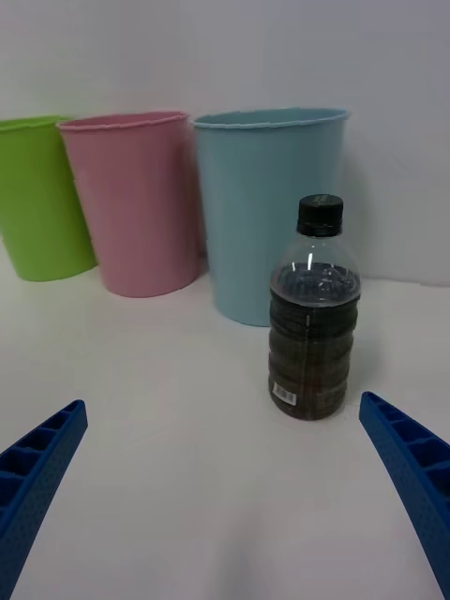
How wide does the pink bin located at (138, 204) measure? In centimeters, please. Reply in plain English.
The breadth of the pink bin located at (138, 204) is about 14.9 centimeters.

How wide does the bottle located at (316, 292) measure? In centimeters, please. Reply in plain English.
The breadth of the bottle located at (316, 292) is about 6.2 centimeters.

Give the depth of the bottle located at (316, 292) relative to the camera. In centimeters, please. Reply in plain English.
Seen from the camera, the bottle located at (316, 292) lies at a depth of 25.6 centimeters.

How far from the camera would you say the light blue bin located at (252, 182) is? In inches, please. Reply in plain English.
The range from the camera to the light blue bin located at (252, 182) is 13.8 inches.

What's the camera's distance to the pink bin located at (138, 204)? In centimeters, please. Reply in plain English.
The pink bin located at (138, 204) lies at roughly 44.9 centimeters from the camera.

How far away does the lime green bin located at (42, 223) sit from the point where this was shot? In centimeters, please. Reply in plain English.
In camera coordinates, the lime green bin located at (42, 223) has a depth of 53.2 centimeters.

